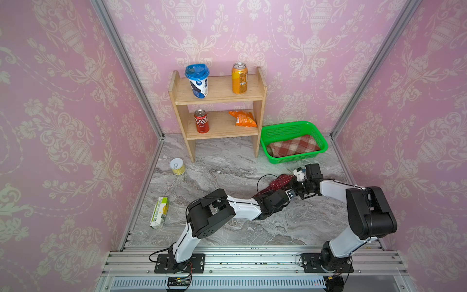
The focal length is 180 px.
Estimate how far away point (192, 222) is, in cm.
52.4
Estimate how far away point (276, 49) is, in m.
0.84
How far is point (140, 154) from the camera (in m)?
1.03
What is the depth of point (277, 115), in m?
1.15
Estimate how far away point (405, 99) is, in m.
0.74
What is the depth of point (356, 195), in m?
0.50
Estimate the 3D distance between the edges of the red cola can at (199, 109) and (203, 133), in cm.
12.1
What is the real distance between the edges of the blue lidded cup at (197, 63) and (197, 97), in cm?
12.9
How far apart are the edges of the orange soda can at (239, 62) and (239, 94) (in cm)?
12.0
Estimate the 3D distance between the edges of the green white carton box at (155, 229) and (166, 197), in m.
0.15
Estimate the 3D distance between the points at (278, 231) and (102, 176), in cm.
79.7
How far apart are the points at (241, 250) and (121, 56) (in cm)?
104.2
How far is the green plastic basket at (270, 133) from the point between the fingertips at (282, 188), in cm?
38.5
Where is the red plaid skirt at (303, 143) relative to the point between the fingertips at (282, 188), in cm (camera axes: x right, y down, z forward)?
15.5, -24.1, 12.6
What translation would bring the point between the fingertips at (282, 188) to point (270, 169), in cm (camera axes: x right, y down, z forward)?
-4.3, -8.8, 10.3
